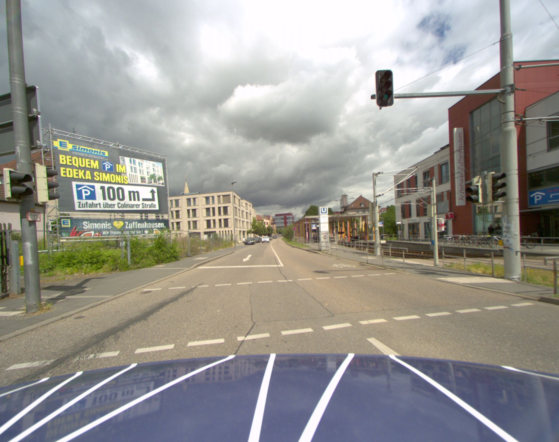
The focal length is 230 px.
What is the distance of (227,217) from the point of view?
6488 cm

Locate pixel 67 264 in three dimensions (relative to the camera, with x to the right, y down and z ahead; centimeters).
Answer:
(-1011, 207, 1058)

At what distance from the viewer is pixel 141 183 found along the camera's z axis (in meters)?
15.3

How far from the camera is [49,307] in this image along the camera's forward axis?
5505 mm

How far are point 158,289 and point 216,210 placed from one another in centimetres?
6001

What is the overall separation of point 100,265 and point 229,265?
6.20 m

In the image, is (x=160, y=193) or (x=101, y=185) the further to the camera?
(x=160, y=193)

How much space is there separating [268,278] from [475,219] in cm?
2834

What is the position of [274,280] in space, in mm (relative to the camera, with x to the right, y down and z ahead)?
(-195, 2267, 8682)

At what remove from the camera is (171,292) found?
6.99 m

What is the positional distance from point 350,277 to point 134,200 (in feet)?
45.9

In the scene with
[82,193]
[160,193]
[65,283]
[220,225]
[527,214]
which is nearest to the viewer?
[65,283]

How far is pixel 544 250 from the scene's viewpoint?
1633 centimetres

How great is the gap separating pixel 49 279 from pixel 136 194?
23.1ft

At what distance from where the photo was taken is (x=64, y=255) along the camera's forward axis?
10633 millimetres

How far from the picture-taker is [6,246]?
6137 mm

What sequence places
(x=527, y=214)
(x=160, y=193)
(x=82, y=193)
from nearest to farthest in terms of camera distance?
(x=82, y=193)
(x=160, y=193)
(x=527, y=214)

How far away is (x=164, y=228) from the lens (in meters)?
16.4

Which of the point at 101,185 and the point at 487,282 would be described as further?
the point at 101,185

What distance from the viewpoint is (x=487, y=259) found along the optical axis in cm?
1370

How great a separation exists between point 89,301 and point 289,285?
573 centimetres

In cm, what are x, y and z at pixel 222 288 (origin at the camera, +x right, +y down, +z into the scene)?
(-187, 223, 737)

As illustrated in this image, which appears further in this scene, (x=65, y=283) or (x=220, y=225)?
(x=220, y=225)
